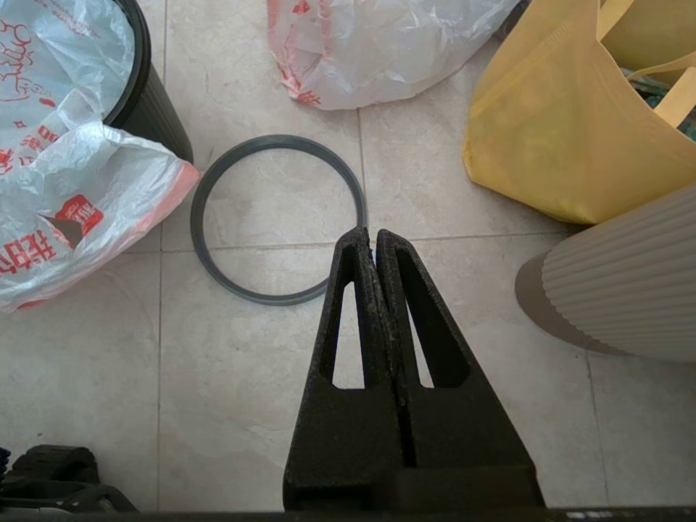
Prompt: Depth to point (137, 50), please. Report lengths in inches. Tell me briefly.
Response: From where the picture was taken, point (137, 50) is about 17 in away.

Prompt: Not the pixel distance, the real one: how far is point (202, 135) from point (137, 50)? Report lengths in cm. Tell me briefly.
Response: Straight-line distance, point (202, 135) to point (137, 50): 25 cm.

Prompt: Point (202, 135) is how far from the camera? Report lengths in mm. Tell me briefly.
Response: Seen from the camera, point (202, 135) lies at a depth of 686 mm.

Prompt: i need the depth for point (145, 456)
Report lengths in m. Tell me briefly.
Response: In camera coordinates, point (145, 456) has a depth of 0.60 m.

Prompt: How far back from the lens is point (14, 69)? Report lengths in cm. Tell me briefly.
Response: Point (14, 69) has a depth from the camera of 48 cm.

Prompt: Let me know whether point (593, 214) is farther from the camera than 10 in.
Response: Yes

